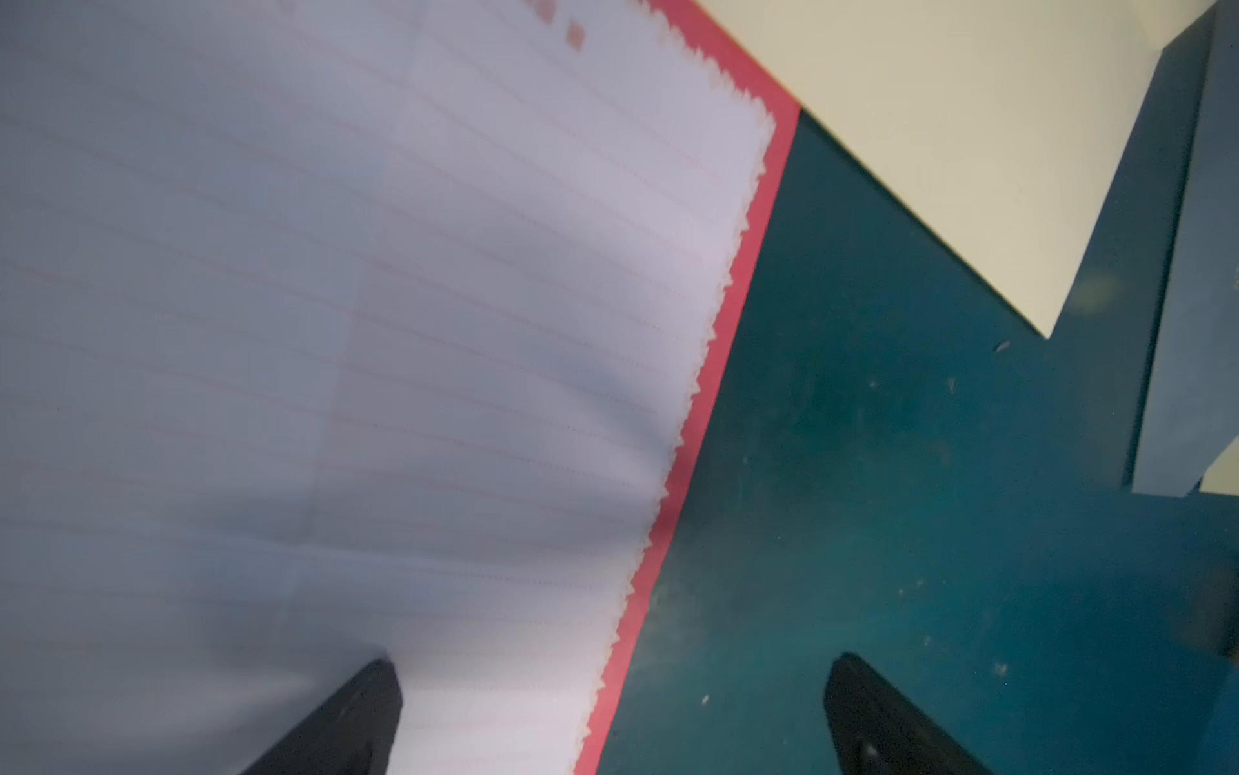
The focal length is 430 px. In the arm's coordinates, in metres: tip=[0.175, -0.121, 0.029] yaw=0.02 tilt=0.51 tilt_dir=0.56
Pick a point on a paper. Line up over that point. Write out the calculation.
Paper: at (372, 230)
Where the gripper would land: (581, 606)
Gap right in the image ≈ -0.038 m
Gap up in the image ≈ 0.083 m
Image right, in the arm's axes = (cos(yaw), sin(yaw)) = (cos(0.02), sin(0.02)) = (1.000, 0.020)
Image up, in the arm's axes = (-sin(yaw), cos(yaw)) = (-0.020, 1.000)
Move = gap right * image right + gap up * image up = -0.038 * (1.000, 0.020) + 0.083 * (-0.020, 1.000) = (-0.040, 0.082) m
Target = tip + move = (0.175, -0.121) + (-0.040, 0.082) = (0.135, -0.039) m
Distance to move = sqrt((-0.040)^2 + 0.082^2) = 0.091 m
Already lined up (within 0.02 m)? 0.091 >= 0.02, so no
